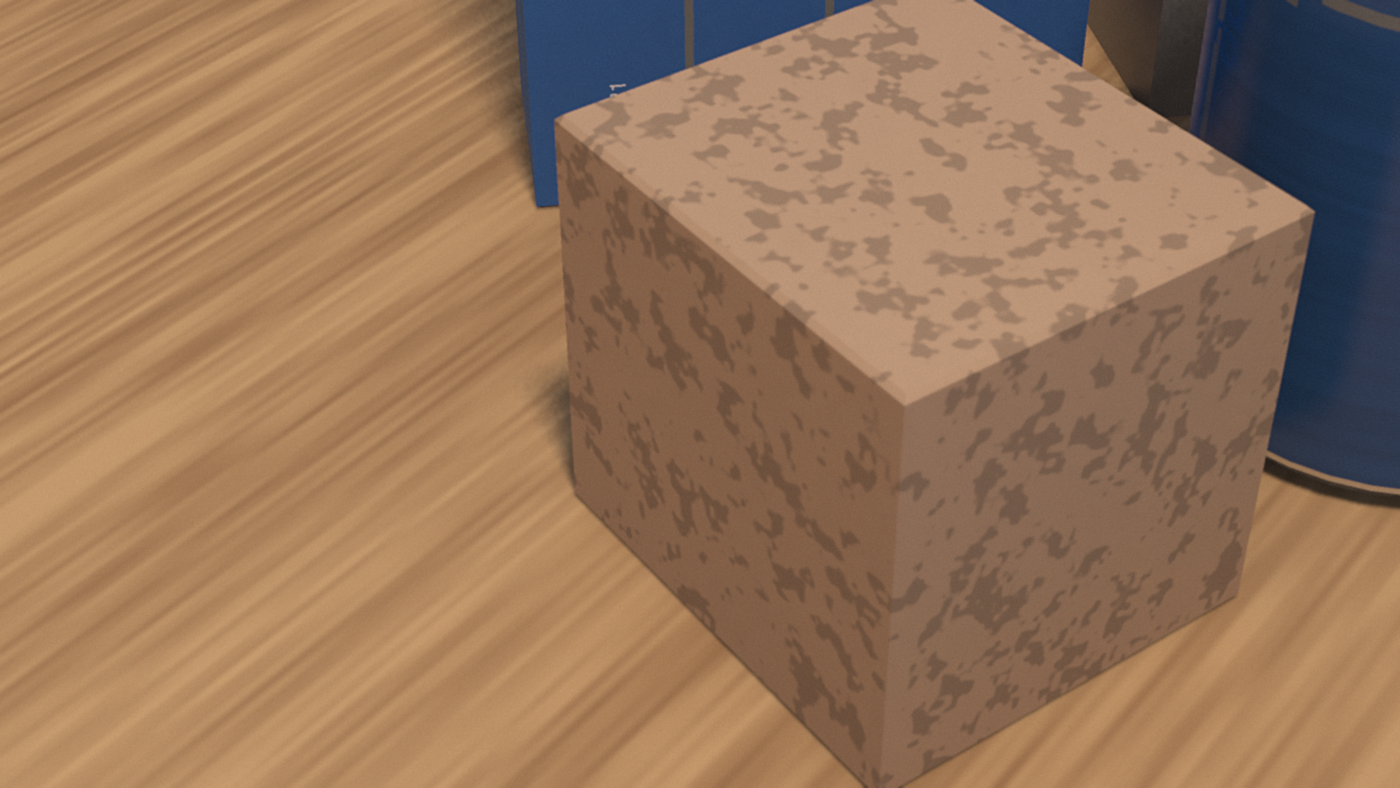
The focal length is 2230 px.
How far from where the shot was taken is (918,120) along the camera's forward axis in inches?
10.68

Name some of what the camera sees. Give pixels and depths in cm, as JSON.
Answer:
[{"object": "box", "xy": [920, 365], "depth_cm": 23.4}]

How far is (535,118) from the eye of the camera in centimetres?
35.6

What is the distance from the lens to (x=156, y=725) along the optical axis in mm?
280

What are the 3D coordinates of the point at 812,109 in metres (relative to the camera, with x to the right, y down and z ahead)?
(0.014, -0.035, 0.273)

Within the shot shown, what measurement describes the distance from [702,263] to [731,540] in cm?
3.9

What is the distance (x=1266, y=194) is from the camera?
0.258 metres

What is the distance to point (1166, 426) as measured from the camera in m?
0.263

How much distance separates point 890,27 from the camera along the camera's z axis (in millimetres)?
289

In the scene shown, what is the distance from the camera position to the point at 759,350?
252 mm

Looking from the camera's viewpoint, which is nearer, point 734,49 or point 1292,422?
point 1292,422

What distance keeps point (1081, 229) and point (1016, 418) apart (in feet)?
0.082

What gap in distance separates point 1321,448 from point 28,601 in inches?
6.92

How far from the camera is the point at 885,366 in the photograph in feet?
0.768

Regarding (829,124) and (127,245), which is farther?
(127,245)

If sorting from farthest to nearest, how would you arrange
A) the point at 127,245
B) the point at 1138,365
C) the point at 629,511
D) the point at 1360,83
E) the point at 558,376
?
1. the point at 127,245
2. the point at 558,376
3. the point at 629,511
4. the point at 1360,83
5. the point at 1138,365

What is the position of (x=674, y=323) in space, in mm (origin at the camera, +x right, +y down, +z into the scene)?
(-3, -8, 267)

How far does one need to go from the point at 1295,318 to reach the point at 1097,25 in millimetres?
125
